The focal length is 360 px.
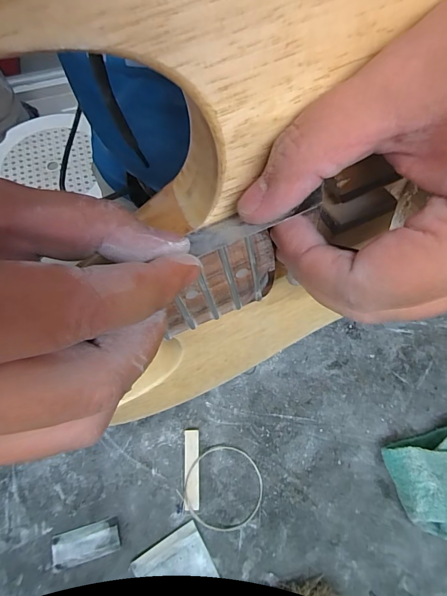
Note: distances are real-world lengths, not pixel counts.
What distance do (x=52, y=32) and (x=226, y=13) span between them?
0.041 m

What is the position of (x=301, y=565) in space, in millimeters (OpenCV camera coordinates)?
(52, 179, 242)

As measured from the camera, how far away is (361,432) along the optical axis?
27.5 centimetres

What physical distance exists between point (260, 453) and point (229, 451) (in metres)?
0.024

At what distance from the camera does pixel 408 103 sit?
9.7 centimetres

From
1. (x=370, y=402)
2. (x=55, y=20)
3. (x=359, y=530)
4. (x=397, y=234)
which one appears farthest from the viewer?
(x=370, y=402)

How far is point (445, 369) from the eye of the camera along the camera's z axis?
0.290m

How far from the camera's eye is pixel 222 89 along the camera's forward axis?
0.103 meters

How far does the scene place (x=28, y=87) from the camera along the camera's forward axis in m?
1.356

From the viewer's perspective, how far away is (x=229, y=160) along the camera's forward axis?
0.404 feet

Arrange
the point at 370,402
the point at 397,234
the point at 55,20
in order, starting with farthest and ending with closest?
1. the point at 370,402
2. the point at 397,234
3. the point at 55,20

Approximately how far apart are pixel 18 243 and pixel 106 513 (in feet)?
0.747

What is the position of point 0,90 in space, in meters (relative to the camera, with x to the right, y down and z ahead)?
(-0.714, -0.663, 1.155)

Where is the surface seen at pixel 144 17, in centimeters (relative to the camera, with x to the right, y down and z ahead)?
(-1.8, -6.5, 8.3)

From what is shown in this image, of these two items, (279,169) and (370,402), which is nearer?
(279,169)

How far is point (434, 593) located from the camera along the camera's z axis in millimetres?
235

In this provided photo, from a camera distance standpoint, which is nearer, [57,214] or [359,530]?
[57,214]

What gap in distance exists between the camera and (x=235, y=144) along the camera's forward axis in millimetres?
119

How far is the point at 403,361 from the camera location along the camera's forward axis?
29.4 centimetres

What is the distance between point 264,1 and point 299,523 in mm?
286

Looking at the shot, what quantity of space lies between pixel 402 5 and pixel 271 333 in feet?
0.574

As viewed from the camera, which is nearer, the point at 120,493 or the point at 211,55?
the point at 211,55
